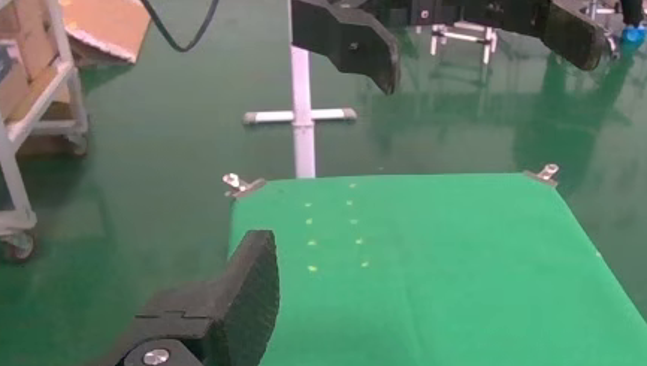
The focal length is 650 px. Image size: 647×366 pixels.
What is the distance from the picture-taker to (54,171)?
7.577ft

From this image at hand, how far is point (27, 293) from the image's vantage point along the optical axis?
5.805 feet

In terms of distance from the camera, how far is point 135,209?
2.052m

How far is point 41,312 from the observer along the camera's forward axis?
5.560ft

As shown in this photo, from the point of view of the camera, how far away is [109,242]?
1922mm

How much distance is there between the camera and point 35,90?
2056mm

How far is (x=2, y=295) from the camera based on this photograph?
177.2 cm

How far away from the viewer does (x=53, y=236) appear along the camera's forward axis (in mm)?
1980

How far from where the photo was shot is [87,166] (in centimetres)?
231.6
